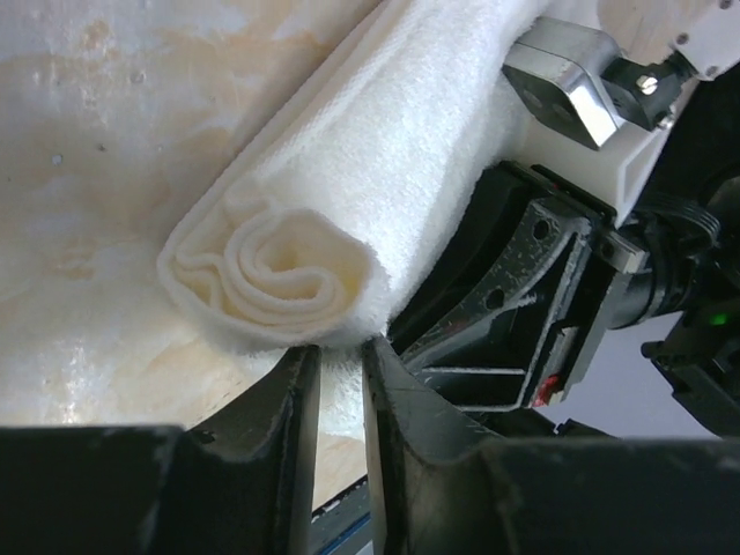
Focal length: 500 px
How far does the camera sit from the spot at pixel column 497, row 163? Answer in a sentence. From where the picture was taken, the spot at pixel column 497, row 163 is about 23 cm away.
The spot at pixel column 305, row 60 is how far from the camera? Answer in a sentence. From where the picture was taken, the spot at pixel column 305, row 60 is about 14 cm away.
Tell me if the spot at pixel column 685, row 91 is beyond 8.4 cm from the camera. yes
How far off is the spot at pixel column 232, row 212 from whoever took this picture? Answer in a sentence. The distance between the lens and the spot at pixel column 232, row 212 is 14 cm.
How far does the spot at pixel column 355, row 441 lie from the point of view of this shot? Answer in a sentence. The scene depth at the spot at pixel column 355, row 441 is 32 cm.
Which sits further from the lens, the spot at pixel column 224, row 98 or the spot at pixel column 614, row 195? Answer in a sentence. Of the pair the spot at pixel column 614, row 195 and the spot at pixel column 224, row 98, the one farther out is the spot at pixel column 614, row 195.
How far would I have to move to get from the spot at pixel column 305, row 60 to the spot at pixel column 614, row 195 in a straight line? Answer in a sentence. A straight line from the spot at pixel column 305, row 60 to the spot at pixel column 614, row 195 would be 13 cm long.
